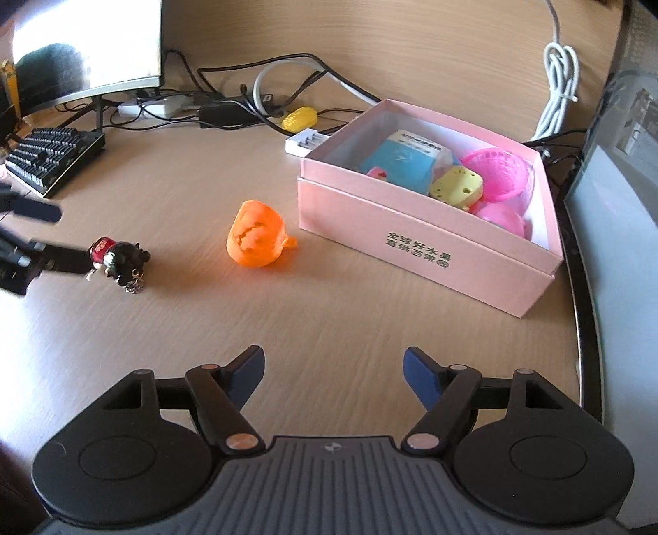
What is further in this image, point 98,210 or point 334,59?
point 334,59

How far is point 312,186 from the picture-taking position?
216 mm

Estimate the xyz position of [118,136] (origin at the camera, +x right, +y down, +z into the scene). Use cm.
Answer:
(-39.2, -25.1, 40.2)

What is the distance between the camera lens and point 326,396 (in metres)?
0.168

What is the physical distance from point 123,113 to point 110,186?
29.9cm

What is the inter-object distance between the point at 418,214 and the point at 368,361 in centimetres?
10.1

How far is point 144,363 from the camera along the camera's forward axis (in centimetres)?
16.9

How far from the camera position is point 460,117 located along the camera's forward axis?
1.124 feet

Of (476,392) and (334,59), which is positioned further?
(334,59)

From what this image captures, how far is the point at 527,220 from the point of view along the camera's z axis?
10.15 inches

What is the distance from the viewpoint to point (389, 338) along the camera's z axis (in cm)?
19.6

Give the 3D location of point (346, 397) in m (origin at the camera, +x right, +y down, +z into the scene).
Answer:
(0.007, 0.073, 0.169)

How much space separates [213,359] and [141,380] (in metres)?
0.114

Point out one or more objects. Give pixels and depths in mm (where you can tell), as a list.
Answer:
- light wood-grain counter (329, 296): 215 mm
- monitor (82, 45)
- pink box (423, 246): 206 mm
- orange cup (257, 234): 208 mm
- tan wall (411, 37): 289 mm

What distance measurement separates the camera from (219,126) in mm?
390

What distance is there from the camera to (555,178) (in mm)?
319

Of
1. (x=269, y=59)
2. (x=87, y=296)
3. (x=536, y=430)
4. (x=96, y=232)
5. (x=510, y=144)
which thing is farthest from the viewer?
(x=269, y=59)

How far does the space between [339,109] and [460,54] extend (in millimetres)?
197
